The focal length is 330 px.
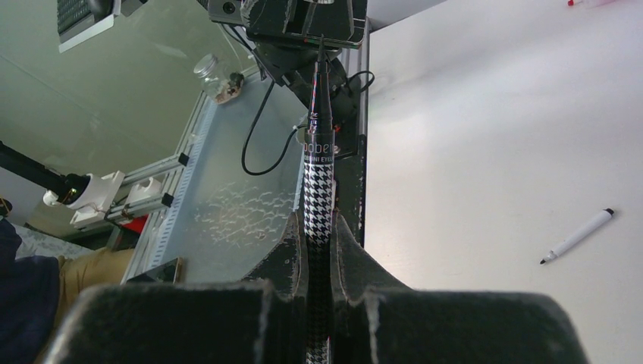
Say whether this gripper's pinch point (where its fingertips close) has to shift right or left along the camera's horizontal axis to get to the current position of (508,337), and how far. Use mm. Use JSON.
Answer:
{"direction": "right", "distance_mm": 20}

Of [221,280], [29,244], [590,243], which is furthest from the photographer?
[29,244]

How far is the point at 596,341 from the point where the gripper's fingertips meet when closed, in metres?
0.31

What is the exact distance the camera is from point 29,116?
153.0 centimetres

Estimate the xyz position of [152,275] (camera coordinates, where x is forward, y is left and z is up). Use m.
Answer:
(0.658, 0.349, -0.190)

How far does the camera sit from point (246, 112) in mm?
826

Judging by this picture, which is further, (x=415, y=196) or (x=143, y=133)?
(x=143, y=133)

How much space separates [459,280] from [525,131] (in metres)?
0.22

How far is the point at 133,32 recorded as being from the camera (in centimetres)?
136.6

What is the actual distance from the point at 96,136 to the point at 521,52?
1.90 metres

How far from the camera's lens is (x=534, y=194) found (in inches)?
14.98

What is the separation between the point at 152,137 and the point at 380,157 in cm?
158.0

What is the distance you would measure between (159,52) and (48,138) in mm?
790

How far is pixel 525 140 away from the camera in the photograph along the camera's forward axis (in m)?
0.42

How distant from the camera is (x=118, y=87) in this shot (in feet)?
4.97

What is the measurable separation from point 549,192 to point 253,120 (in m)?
0.62

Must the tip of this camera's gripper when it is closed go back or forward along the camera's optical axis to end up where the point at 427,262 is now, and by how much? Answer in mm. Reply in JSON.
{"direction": "forward", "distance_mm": 254}

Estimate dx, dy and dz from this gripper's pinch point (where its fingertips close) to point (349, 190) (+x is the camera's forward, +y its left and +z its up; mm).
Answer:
(376, -43, 3)

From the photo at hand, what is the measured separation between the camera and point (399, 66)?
2.051 ft

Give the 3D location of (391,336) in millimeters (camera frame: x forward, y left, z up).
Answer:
(31, -7, -15)

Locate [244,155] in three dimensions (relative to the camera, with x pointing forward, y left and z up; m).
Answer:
(0.726, 0.177, 0.058)

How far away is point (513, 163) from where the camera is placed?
0.41 metres

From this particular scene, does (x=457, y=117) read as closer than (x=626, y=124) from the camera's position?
No

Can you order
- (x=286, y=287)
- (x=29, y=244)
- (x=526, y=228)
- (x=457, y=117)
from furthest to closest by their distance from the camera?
(x=29, y=244), (x=457, y=117), (x=526, y=228), (x=286, y=287)

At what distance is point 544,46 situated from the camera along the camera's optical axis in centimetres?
48.0

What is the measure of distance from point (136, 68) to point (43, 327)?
3.619 ft
